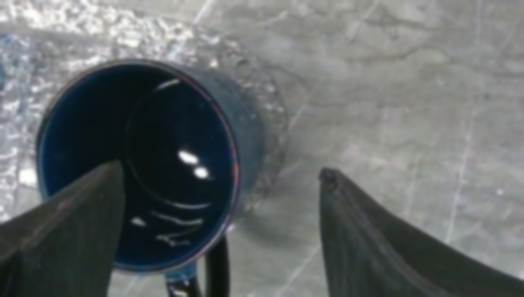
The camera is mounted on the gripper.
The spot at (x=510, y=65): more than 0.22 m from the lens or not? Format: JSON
{"value": true}
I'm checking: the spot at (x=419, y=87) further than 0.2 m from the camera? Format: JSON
{"value": true}
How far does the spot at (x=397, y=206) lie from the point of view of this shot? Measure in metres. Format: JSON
{"value_m": 0.30}
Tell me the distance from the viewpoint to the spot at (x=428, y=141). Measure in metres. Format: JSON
{"value_m": 0.29}
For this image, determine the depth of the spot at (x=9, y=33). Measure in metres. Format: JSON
{"value_m": 0.32}
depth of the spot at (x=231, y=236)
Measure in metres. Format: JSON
{"value_m": 0.32}
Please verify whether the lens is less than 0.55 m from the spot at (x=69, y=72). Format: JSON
{"value": true}
